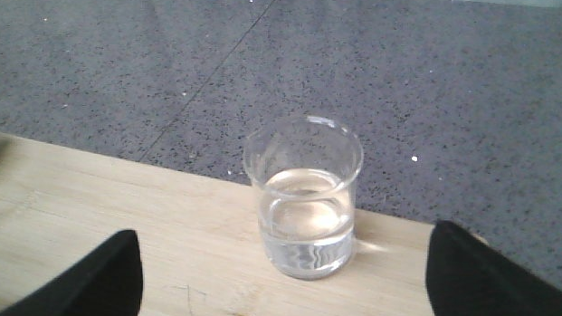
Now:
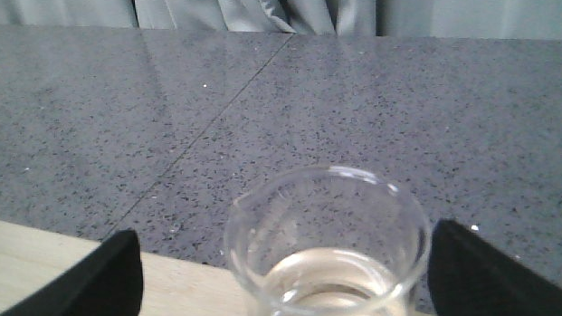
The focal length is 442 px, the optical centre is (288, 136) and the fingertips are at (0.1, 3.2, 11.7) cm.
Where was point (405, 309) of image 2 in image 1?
[347, 199]
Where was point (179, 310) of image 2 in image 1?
[205, 207]
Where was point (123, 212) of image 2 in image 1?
[151, 142]
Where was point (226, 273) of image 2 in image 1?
[236, 185]
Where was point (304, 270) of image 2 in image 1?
[290, 181]
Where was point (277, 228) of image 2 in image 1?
[273, 155]
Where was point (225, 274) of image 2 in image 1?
[235, 185]
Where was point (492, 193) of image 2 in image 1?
[431, 134]
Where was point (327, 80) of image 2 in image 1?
[313, 34]
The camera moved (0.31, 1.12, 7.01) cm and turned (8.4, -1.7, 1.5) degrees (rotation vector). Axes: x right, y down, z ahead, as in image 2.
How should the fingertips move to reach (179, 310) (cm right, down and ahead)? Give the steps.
Match in image 1: (205, 207)
Lens distortion: small
With the camera's turn undone = (205, 207) rotated by (-8.4, 1.7, -1.5) degrees = (219, 277)
Disparity in x = 219 − 179 = 40 px
Pixels from centre = 219 − 288 = -69 px
Depth = (focal length × move right − pixels from centre × move ahead) ÷ disparity = (442 × 0.31 − (-69) × 7.01) ÷ 40 = (137.02 − (-483.69)) ÷ 40 = 620.71 ÷ 40 = 15.5 cm
Right of the camera = (x − centre x) × depth ÷ focal length = (179 − 288) × 15.5 ÷ 442 = -3.8 cm
Down from the camera = (y − centre y) × depth ÷ focal length = (310 − 136) × 15.5 ÷ 442 = 6.1 cm
From the fingertips = (right, down, depth) − fingertips = (-3.8, 6.1, 15.5) − (0.1, 3.2, 11.7) = (-3.9, 2.9, 3.8) cm
Between the fingers? no
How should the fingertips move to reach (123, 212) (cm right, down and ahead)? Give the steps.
Match in image 1: (151, 142)
Lens distortion: small
With the camera's turn undone = (151, 142) rotated by (-8.4, 1.7, -1.5) degrees = (165, 211)
Disparity in x = 165 − 123 = 42 px
Pixels from centre = 165 − 288 = -123 px
Depth = (focal length × move right − pixels from centre × move ahead) ÷ disparity = (442 × 0.31 − (-123) × 7.01) ÷ 42 = (137.02 − (-862.23)) ÷ 42 = 999.25 ÷ 42 = 23.8 cm
Right of the camera = (x − centre x) × depth ÷ focal length = (123 − 288) × 23.8 ÷ 442 = -8.9 cm
Down from the camera = (y − centre y) × depth ÷ focal length = (212 − 136) × 23.8 ÷ 442 = 4.1 cm
From the fingertips = (right, down, depth) − fingertips = (-8.9, 4.1, 23.8) − (0.1, 3.2, 11.7) = (-9.0, 0.9, 12.1) cm
Between the fingers? no
